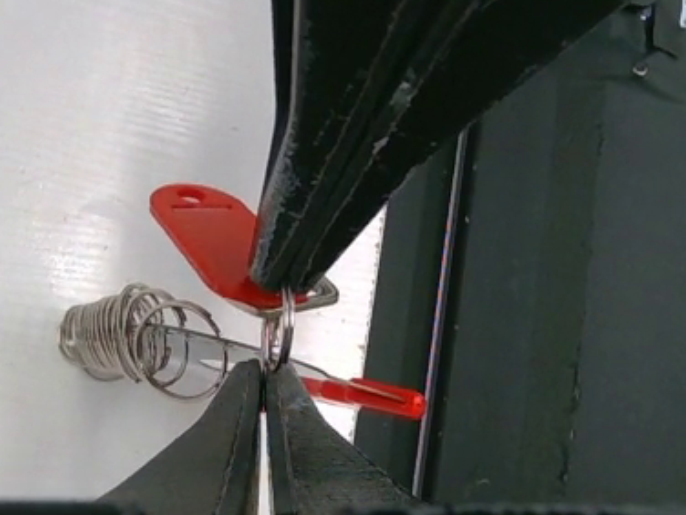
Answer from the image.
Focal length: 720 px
Under 19cm from the camera, the surface at (564,22)? -> Yep.
Under 19cm from the camera, the surface at (424,486)? -> Nope.
Under 60cm from the camera, the surface at (670,360)? -> Yep.
Under 20cm from the camera, the surface at (624,484)? -> Nope.
Under 10cm from the camera, the surface at (88,194)? -> Nope.
Under 50cm from the camera, the surface at (681,406)? -> Yep.
